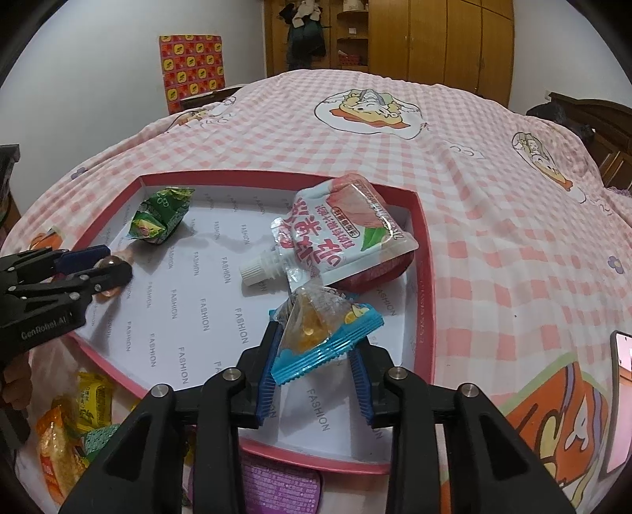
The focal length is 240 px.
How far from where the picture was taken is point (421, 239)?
0.13 m

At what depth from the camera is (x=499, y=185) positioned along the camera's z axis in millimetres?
274

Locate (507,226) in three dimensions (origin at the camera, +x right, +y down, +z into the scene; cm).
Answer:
(16.6, -3.4, 16.2)

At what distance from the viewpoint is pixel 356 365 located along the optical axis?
0.09 m

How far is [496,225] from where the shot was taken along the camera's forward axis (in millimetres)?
172

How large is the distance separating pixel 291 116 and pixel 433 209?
404mm

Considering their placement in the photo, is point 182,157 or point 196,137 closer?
point 182,157

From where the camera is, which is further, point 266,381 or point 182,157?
point 182,157

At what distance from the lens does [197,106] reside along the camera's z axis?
61.27 inches

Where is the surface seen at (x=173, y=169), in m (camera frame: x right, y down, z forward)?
(-0.205, -0.139, 0.285)

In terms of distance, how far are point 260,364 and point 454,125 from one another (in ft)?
2.16

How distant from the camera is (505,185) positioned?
0.28 meters

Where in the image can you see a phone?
(621, 399)

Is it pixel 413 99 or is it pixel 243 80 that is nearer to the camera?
pixel 413 99

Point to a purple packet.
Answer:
[277, 488]

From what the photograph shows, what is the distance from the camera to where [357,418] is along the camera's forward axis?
0.10 metres

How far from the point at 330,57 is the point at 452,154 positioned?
3160 millimetres

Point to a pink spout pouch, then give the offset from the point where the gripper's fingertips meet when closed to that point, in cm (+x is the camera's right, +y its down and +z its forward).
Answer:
(340, 237), offset (1.1, -5.1, -0.2)

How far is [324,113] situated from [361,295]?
1.657 feet

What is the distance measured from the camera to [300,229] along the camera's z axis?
140mm
